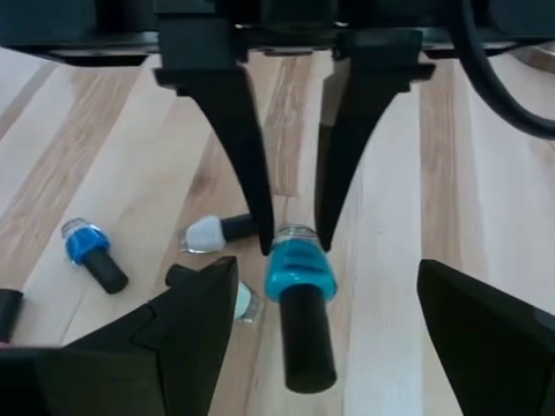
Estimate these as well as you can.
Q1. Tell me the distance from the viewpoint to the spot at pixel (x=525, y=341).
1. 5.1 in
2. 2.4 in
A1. 2

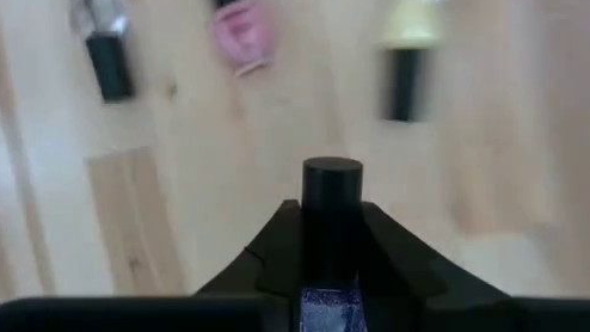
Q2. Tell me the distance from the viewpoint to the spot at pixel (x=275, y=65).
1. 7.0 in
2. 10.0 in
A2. 1

